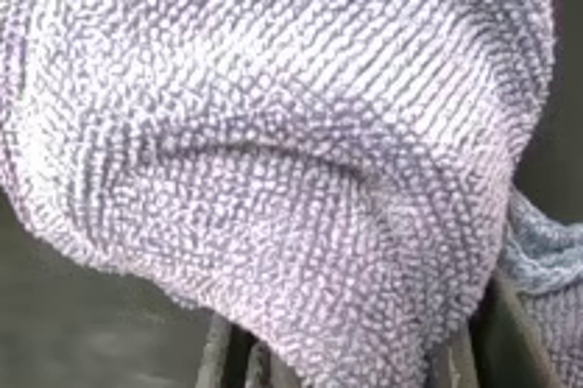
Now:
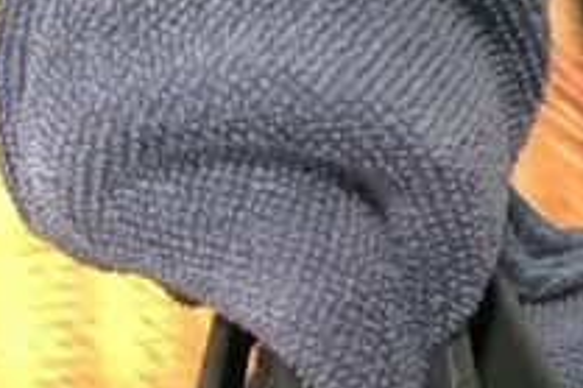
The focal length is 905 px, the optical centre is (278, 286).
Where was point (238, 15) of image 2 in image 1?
moved
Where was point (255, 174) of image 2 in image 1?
moved
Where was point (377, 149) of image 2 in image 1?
moved
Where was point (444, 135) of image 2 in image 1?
moved
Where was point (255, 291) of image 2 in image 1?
moved
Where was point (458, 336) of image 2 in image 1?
on the gripper
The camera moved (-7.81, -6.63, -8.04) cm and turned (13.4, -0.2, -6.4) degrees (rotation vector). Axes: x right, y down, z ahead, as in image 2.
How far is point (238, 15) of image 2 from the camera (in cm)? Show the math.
In image 1: it moved, so can't triangulate
Depth by eye ~ 8.0 cm
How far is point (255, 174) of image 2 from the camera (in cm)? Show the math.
In image 1: it moved, so can't triangulate
Depth by eye ~ 8.5 cm
